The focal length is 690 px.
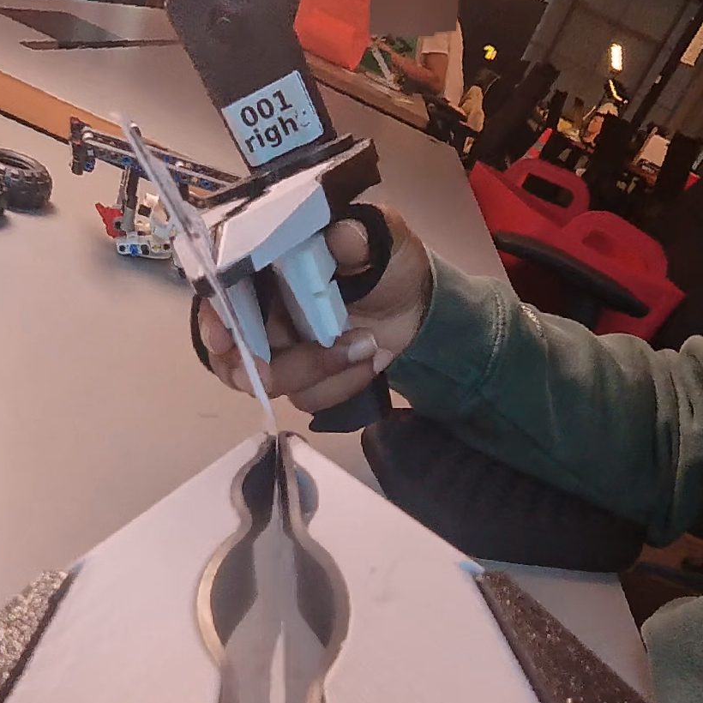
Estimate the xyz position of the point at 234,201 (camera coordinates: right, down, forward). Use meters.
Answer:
(-0.053, -0.059, 0.320)

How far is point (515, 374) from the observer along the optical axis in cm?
42.1

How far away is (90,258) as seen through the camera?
0.503m

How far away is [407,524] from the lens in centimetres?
10.5

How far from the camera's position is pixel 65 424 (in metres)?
0.326

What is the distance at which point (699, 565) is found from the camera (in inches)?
18.46

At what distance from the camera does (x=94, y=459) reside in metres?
0.311

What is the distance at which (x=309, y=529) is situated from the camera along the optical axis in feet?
0.336

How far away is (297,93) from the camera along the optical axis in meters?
0.347

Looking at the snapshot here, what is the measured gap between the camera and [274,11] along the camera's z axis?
1.077 ft
